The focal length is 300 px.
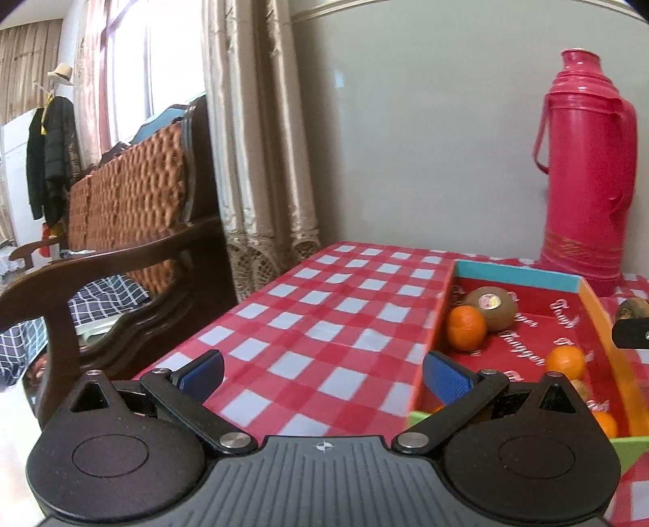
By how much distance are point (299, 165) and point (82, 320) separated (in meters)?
0.643

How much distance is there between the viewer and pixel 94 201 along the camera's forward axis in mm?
1068

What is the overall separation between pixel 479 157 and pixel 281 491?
57.3 centimetres

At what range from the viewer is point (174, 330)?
640mm

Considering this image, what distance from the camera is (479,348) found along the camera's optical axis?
26.6 centimetres

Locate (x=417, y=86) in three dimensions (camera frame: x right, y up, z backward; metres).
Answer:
(0.174, 0.366, -0.469)

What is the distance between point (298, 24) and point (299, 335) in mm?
683

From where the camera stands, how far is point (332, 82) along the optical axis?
54.6 cm

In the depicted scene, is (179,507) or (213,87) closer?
(179,507)

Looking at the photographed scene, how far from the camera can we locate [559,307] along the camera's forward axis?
0.919 ft

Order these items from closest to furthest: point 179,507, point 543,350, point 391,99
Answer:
point 179,507, point 543,350, point 391,99

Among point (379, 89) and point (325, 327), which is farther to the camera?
point (379, 89)

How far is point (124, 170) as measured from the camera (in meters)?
0.866

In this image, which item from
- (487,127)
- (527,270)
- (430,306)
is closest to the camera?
(527,270)

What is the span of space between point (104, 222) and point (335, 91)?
103.9cm

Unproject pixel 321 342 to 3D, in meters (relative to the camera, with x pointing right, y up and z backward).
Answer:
(-0.003, -0.065, -0.309)

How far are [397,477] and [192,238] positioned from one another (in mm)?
675

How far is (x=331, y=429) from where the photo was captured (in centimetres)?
20.6

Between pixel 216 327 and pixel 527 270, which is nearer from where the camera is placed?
pixel 527 270

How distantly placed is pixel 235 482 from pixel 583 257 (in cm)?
45.9

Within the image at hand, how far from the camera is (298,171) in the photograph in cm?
59.1

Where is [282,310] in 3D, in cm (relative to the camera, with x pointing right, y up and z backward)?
(-5.4, -3.9, -38.1)

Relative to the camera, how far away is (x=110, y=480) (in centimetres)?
3.8
